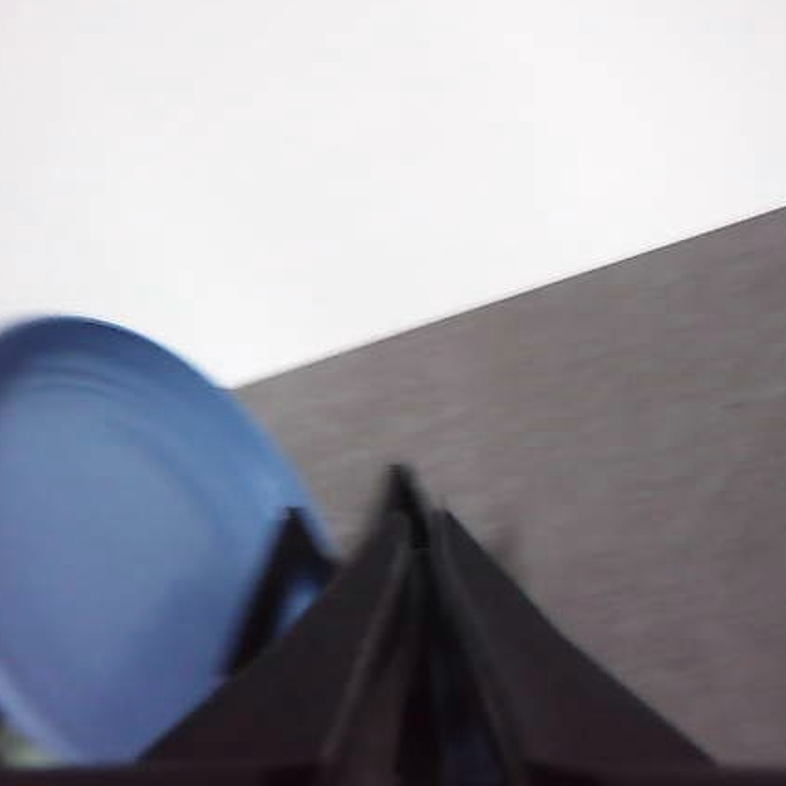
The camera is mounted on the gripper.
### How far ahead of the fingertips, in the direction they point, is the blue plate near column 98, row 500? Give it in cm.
18.6 cm

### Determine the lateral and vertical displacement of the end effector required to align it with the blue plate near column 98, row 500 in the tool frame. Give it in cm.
Left by 12.8 cm and down by 11.0 cm

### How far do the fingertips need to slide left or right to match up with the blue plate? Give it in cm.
Left by 12.8 cm

